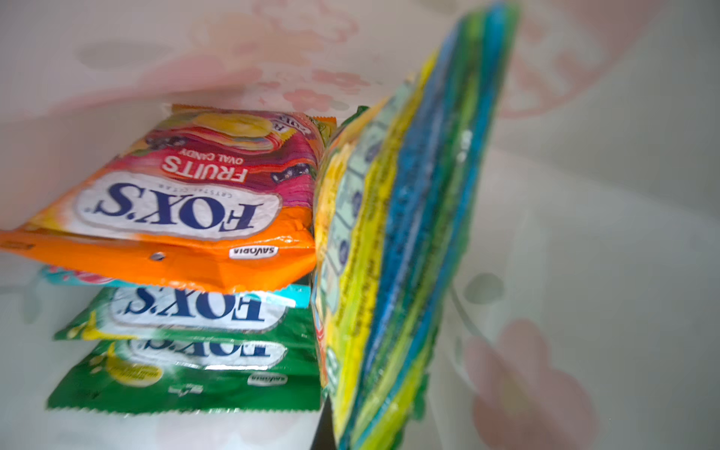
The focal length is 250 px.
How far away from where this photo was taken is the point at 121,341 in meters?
0.161

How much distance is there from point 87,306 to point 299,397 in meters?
0.139

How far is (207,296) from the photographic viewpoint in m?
0.157

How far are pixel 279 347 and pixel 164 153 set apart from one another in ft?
0.423

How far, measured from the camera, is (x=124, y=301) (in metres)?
0.152

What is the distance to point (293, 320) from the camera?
159 millimetres

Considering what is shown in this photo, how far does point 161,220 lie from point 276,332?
3.25 inches

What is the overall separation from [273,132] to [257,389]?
150 millimetres

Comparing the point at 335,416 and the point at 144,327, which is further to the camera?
the point at 144,327

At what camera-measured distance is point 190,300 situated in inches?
6.09

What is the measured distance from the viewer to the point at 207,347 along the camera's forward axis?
0.169m

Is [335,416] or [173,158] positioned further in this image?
[173,158]

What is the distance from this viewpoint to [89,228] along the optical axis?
4.37 inches

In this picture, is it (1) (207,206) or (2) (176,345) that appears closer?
(1) (207,206)

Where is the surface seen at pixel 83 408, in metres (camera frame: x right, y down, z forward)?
(-0.142, 0.083, 0.135)

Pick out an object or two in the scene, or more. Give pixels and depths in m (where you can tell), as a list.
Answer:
- orange-red packet (186, 203): 0.122 m
- green-yellow snack packet (392, 250)

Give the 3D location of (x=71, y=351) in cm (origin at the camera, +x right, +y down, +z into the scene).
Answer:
(-16.0, 5.8, 14.5)

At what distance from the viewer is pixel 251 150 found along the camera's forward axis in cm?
14.6
